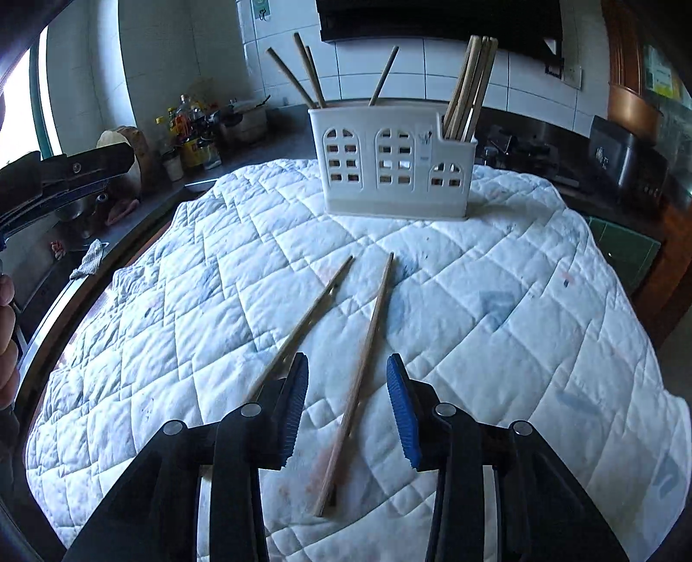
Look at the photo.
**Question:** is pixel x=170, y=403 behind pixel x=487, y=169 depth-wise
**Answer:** no

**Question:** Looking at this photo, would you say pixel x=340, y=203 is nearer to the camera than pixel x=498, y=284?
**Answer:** no

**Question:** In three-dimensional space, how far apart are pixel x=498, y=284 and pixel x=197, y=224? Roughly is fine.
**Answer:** It's about 17 in.

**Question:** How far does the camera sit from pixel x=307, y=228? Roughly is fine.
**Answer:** It's 13 in away.

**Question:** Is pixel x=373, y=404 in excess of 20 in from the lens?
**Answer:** no

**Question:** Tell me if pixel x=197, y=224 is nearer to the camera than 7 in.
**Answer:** no

